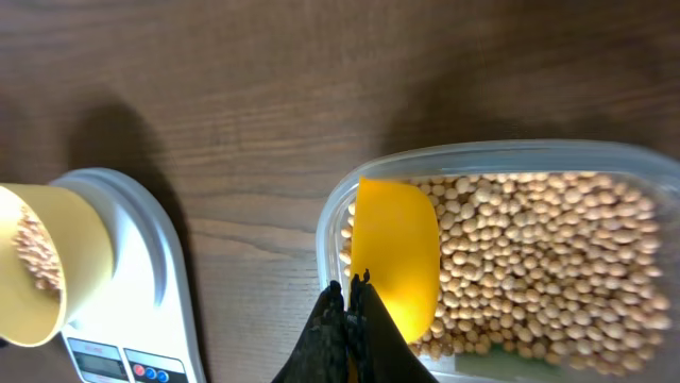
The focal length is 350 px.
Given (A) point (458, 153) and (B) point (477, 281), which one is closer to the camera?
(A) point (458, 153)

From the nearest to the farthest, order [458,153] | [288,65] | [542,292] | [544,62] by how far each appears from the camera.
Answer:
[458,153], [542,292], [544,62], [288,65]

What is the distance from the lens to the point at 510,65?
0.635 feet

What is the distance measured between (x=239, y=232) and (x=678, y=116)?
279 mm

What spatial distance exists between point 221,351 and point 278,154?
7.37 inches

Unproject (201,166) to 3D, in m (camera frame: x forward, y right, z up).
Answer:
(0.274, -0.108, 0.018)

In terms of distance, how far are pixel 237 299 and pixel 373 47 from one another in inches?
8.72

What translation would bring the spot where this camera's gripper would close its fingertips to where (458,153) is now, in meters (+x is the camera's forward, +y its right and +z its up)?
(0.052, 0.052, 0.050)

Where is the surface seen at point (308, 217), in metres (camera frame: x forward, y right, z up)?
(0.252, -0.021, -0.020)

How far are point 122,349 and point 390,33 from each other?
1.142 ft

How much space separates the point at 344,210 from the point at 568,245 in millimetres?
110

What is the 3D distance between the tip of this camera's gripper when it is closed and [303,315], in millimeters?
188

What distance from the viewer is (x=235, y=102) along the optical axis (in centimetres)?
25.3

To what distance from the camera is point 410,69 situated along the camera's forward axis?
0.211 meters

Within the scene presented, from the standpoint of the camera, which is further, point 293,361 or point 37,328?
point 37,328

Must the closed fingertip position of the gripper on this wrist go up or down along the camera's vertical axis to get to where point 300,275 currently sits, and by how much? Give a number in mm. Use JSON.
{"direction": "down", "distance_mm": 30}

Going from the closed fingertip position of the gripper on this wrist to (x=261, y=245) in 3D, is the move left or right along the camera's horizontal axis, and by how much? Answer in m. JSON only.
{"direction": "left", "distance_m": 0.058}

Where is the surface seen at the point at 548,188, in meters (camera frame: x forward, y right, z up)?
(0.160, 0.099, 0.000)

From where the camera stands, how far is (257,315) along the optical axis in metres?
0.284

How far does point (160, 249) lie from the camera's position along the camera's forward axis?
0.269 m

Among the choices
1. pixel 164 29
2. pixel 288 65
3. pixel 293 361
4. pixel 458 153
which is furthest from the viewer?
pixel 164 29

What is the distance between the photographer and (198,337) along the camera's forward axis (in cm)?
31.0

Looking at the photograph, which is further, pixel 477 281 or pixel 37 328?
pixel 37 328

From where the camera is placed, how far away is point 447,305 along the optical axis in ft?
0.574

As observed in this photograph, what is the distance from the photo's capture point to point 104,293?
268mm

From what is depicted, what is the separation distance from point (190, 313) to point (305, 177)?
160 millimetres

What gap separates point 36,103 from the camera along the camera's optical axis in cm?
31.7
